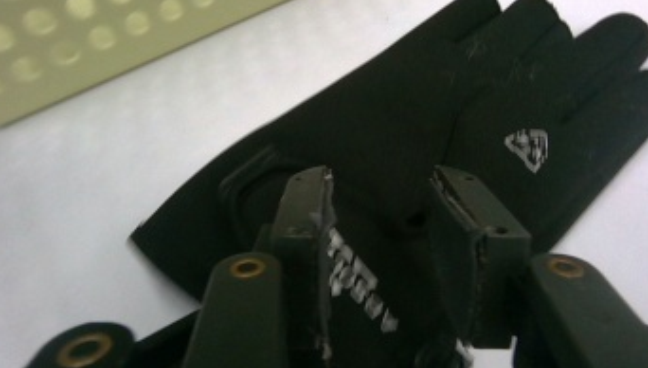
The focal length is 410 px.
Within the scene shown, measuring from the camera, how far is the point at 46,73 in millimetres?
170

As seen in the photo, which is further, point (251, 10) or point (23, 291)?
point (251, 10)

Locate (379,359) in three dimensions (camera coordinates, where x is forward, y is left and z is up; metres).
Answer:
(0.105, -0.014, -0.045)

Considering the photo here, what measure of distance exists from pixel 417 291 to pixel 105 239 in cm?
11.2

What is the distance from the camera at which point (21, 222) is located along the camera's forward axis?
0.157 meters

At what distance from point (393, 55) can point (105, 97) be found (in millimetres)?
126

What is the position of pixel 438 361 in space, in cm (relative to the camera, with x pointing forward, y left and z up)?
(11.2, -3.2, -4.9)

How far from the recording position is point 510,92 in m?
0.158

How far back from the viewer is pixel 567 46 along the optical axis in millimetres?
172

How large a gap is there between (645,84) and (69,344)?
0.669 ft

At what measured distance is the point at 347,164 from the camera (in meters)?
0.140

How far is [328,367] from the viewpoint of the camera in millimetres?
98

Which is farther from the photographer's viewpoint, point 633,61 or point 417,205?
point 633,61

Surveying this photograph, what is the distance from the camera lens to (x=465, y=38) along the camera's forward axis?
0.595ft

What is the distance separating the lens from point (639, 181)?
0.150 m

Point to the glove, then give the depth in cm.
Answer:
(476, 74), 16.8 cm

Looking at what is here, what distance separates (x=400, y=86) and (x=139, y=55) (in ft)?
0.382

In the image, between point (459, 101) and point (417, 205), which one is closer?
point (417, 205)

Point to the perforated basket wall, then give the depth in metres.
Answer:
[88,16], 0.162 metres
